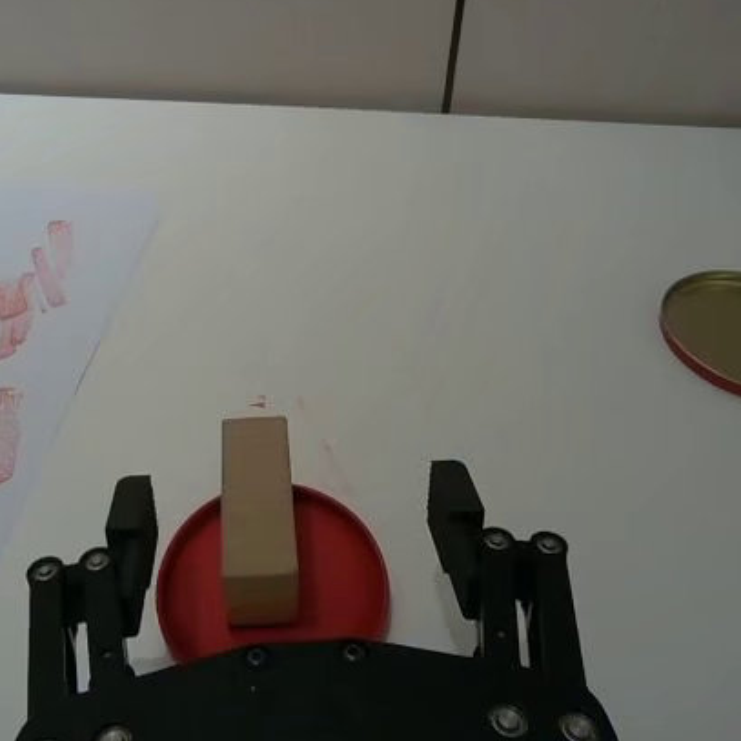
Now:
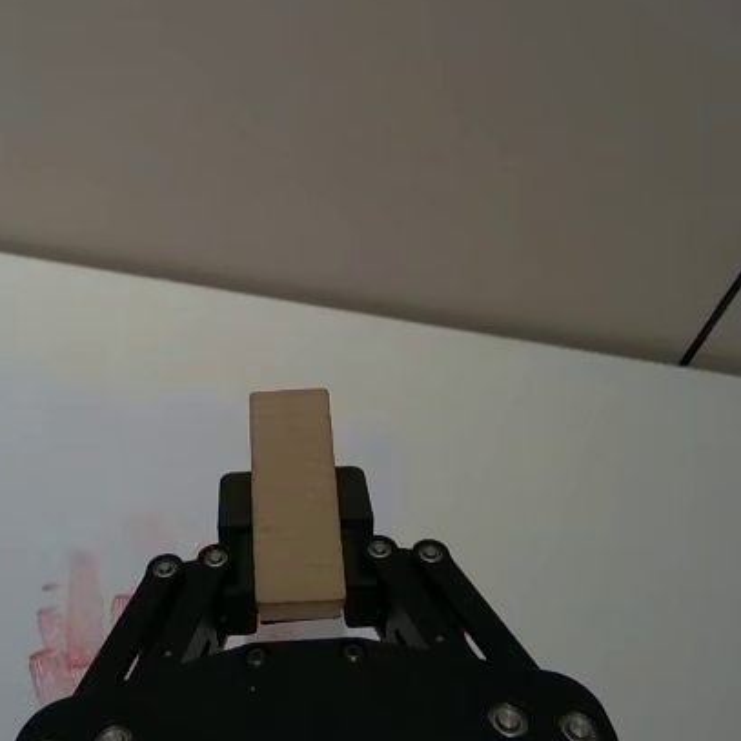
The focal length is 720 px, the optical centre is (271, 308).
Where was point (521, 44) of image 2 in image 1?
out of view
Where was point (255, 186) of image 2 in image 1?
[25, 16]
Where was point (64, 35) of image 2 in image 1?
out of view
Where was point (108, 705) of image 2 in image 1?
on the gripper
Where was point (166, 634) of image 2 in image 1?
on the gripper
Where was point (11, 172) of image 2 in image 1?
out of view
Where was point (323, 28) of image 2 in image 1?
out of view
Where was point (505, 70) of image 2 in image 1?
out of view
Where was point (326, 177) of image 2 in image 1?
out of view
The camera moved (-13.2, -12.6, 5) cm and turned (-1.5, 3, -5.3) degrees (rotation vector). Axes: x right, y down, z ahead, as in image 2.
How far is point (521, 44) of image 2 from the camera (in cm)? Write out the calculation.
Same point in image 1: out of view, so can't triangulate
Depth ~ 26.2 cm
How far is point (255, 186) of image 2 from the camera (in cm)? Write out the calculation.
Same point in image 1: (25, 16)
Lens distortion: small
Without the rotation = (25, 16) rotated by (1.5, -3, 5.3) degrees = (9, -36)
Shift in x = 9 - 255 = -246 px
Pixels from centre = 9 - 271 = -262 px
Depth = (focal length * move right - pixels from centre * move ahead) / shift = (720 * (-13.2) - (-262) * 5) / (-246) = (-9504 - (-1310)) / (-246) = -8194 / (-246) = 33.3 cm
